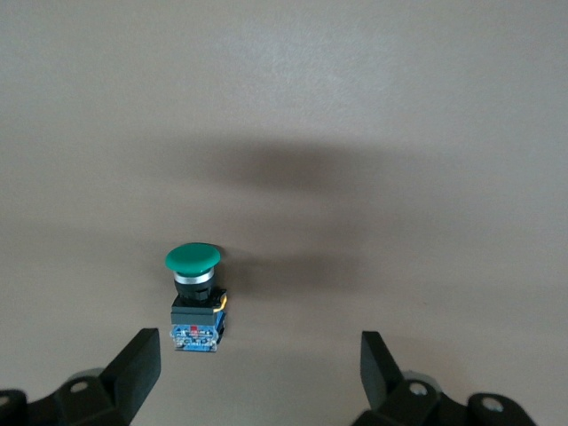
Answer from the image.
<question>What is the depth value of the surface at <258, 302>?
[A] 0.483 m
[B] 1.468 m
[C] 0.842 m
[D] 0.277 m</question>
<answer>D</answer>
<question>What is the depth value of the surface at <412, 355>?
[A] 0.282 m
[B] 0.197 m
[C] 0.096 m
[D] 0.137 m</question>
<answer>A</answer>
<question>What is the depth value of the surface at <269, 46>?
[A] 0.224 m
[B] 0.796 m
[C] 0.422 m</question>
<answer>A</answer>
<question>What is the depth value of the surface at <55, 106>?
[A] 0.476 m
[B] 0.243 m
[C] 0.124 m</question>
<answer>B</answer>
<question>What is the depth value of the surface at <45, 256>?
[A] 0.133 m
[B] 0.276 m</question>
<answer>B</answer>
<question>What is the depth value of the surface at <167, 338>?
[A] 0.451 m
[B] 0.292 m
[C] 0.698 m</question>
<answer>B</answer>
